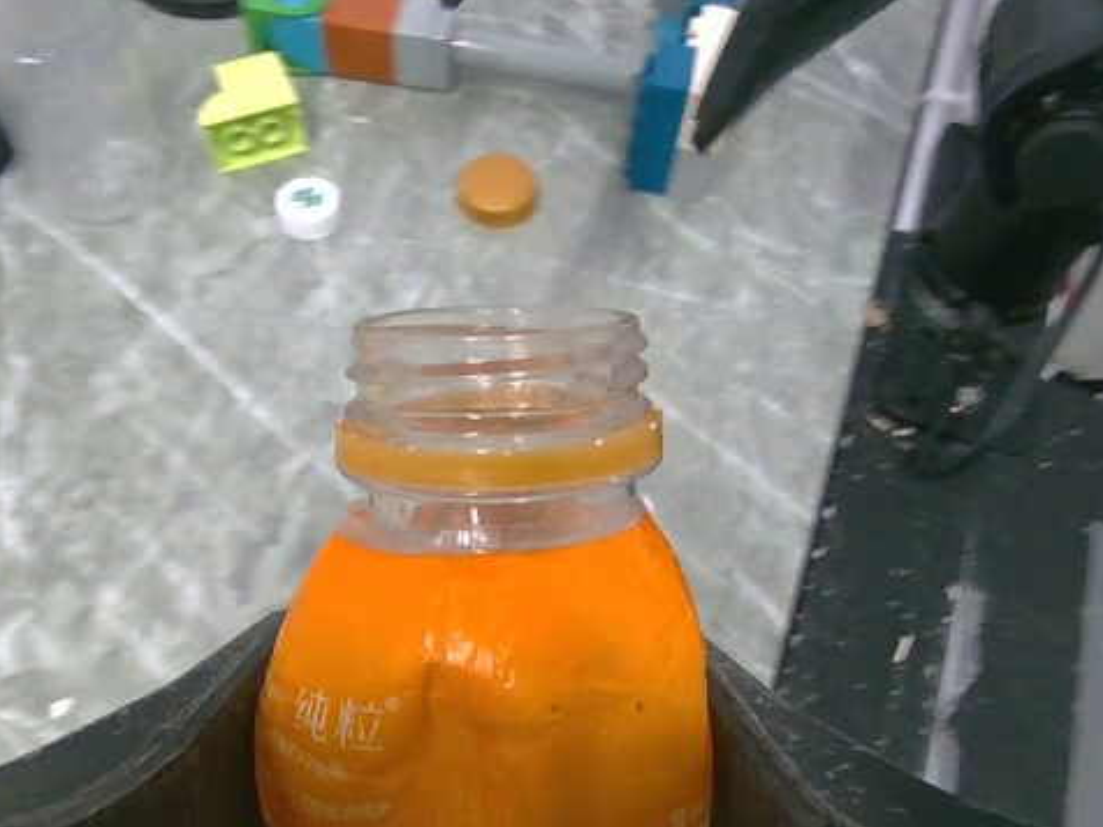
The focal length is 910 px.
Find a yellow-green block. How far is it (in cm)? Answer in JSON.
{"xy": [251, 123], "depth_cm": 44.5}
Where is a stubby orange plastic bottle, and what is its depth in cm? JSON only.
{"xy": [483, 749], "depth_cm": 9.6}
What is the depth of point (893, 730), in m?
0.353
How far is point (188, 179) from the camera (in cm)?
45.5
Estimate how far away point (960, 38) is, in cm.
52.9
